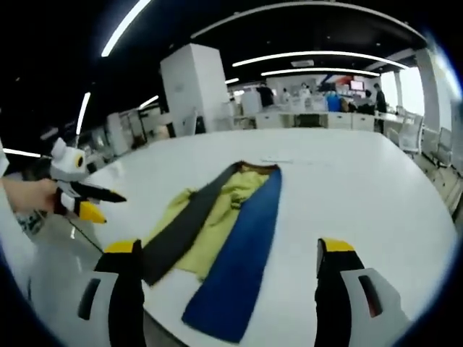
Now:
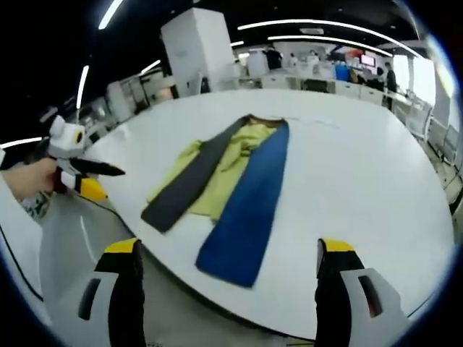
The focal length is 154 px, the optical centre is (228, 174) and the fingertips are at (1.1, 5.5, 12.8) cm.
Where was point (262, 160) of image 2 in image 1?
[253, 212]
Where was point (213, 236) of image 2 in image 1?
[200, 294]
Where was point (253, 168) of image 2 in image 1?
[243, 221]
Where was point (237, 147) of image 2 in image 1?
[227, 199]
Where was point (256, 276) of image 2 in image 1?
[244, 331]
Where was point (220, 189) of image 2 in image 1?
[208, 244]
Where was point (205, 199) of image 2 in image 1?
[193, 254]
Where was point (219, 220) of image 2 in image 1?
[206, 278]
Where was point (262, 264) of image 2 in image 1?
[251, 320]
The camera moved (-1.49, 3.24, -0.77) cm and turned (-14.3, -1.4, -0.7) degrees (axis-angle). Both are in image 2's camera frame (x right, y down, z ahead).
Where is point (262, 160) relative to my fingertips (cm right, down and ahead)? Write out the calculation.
In image 1: (253, 212)
Lens distortion: too large to triangulate
Depth: about 29.9 cm
Right of the camera = (x - centre x) * depth / focal length = (262 - 228) * 29.9 / 154 = 6.6 cm
Down from the camera = (y - centre y) * depth / focal length = (160 - 174) * 29.9 / 154 = -2.7 cm
Offset = (right, down, depth) - fingertips = (6.6, -2.7, 29.9) - (1.1, 5.5, 12.8) = (5.5, -8.2, 17.1) cm
Between the fingers? no
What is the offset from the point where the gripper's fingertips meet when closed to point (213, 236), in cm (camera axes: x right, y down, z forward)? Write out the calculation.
In image 1: (200, 294)
Lens distortion: too large to triangulate
Depth: about 21.2 cm
Right of the camera: about -2.2 cm
Down from the camera: about 9.1 cm
Offset = (right, down, depth) - fingertips = (-2.2, 9.1, 21.2) - (1.1, 5.5, 12.8) = (-3.3, 3.6, 8.4) cm
Between the fingers? no
